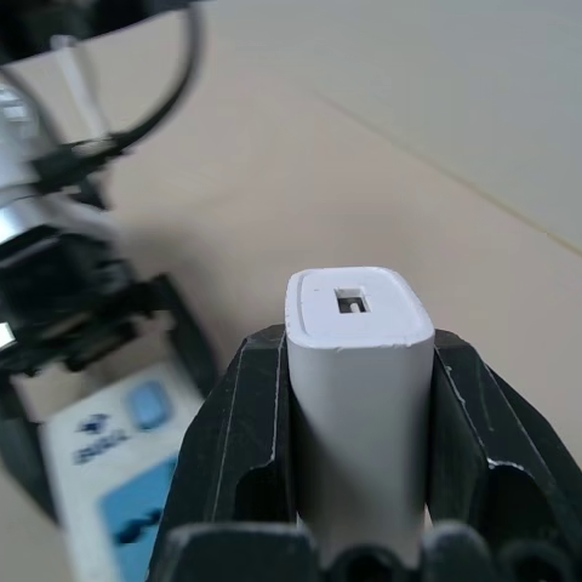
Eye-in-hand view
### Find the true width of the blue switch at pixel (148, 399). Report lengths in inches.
0.6 inches

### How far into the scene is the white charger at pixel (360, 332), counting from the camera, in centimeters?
6.9 centimeters

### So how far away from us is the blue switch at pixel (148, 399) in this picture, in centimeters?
18.6 centimeters

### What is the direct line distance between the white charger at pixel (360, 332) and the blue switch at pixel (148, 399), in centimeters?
14.1 centimeters

